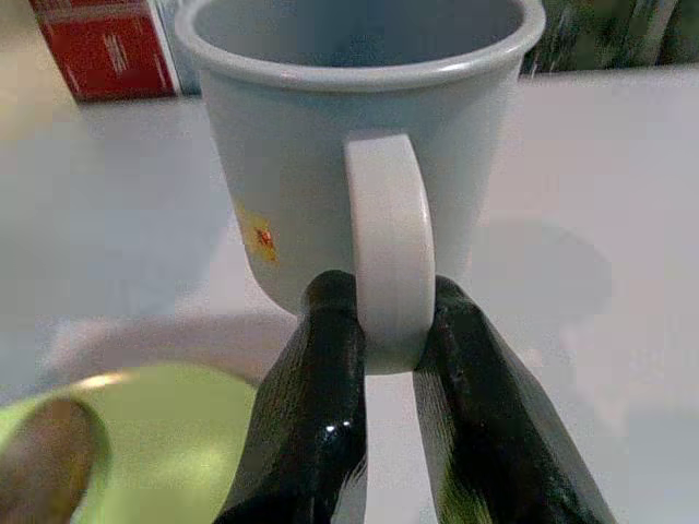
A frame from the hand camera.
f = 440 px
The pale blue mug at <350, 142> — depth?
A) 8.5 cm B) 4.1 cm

A

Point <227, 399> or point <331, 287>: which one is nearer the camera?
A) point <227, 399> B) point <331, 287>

B

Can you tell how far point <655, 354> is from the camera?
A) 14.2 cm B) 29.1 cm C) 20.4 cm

C

